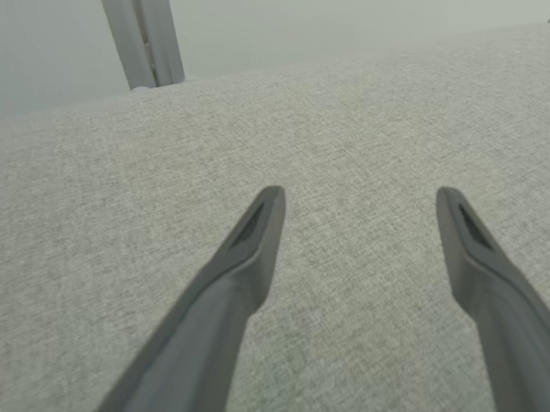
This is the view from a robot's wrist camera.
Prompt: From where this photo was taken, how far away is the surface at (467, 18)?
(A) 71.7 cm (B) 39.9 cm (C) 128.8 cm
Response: (A) 71.7 cm

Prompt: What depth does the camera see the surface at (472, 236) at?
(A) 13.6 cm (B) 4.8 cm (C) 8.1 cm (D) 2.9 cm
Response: (C) 8.1 cm

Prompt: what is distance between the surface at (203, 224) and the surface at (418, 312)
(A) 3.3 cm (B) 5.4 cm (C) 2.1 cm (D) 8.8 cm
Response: (D) 8.8 cm

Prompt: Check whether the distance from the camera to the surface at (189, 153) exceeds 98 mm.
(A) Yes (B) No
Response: (A) Yes

